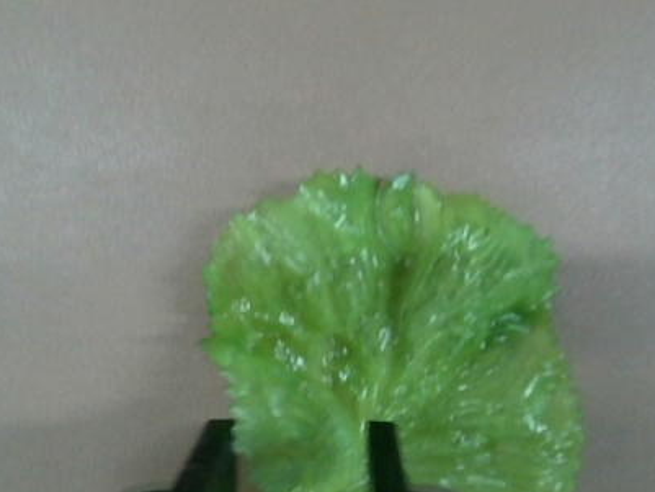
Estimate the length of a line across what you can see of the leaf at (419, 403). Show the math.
Actual size ≈ 10.5 cm
Edges: (228, 395), (579, 411)
Size in the image = √((579 - 228)² + (411 - 395)²) = 351 px
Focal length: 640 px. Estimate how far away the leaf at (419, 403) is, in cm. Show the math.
Depth = focal length × actual size / size in the image = 640 × 10.5 / 351 = 19.1 cm
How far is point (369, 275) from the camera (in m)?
0.18
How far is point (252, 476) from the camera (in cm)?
17.7
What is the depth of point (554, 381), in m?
0.19
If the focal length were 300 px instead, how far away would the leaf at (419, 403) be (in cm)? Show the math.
Depth = focal length × actual size / size in the image = 300 × 10.5 / 351 = 9.0 cm
